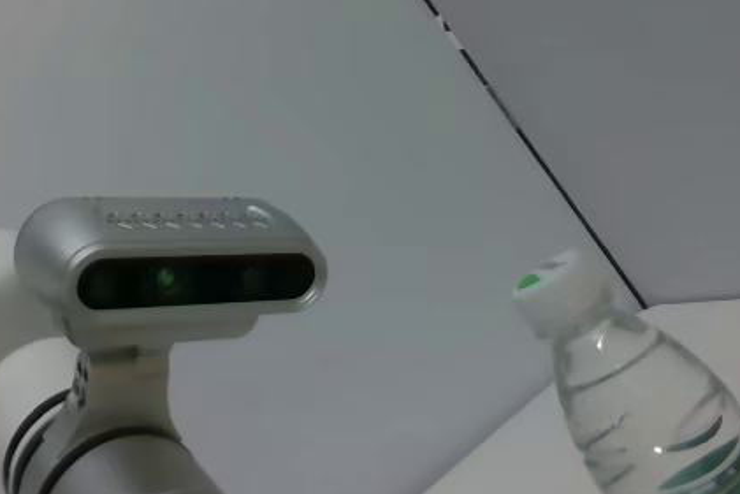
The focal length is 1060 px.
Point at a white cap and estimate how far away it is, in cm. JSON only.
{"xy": [570, 283], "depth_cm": 38.0}
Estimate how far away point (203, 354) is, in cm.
82.3
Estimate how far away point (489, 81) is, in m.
0.898
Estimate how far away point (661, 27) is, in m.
0.675
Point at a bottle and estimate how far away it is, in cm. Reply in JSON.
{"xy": [675, 452], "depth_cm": 37.4}
